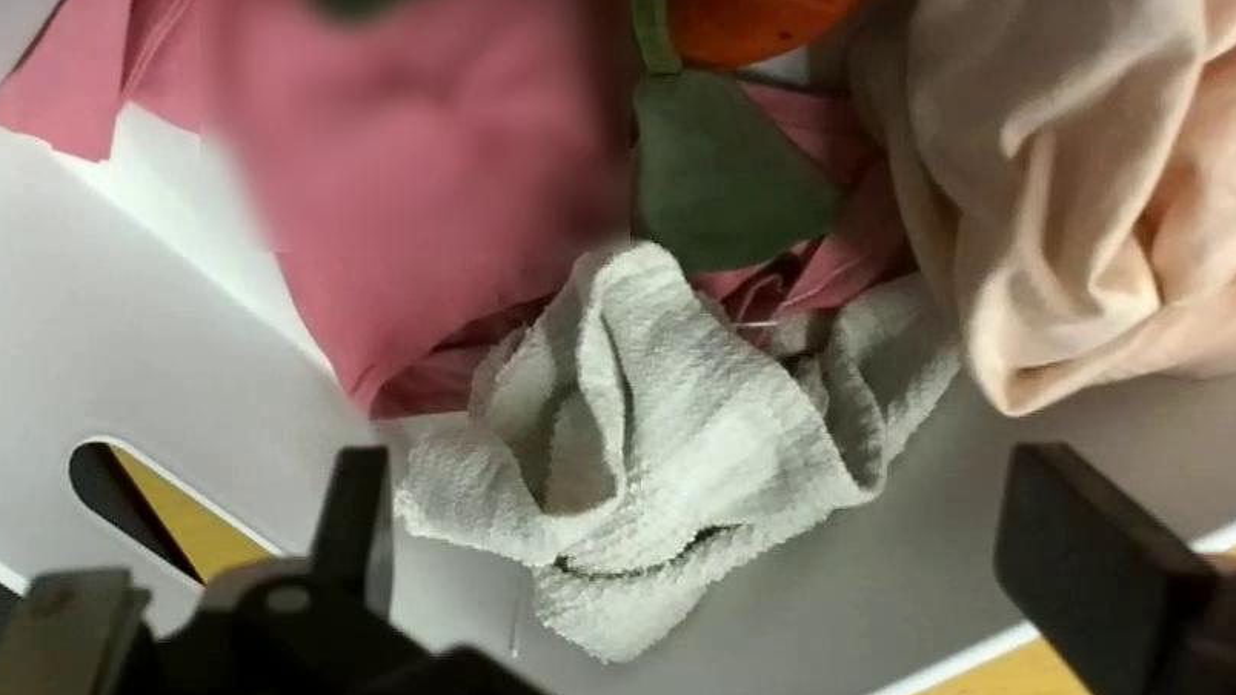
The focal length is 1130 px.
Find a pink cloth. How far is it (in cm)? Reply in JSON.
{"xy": [425, 123], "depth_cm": 36.8}
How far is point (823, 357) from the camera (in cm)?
36.5
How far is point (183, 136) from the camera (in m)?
0.395
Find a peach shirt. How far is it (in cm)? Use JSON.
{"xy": [1212, 123], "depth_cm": 22.6}
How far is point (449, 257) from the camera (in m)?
0.391
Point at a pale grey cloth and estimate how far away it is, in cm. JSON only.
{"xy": [671, 428], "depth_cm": 31.6}
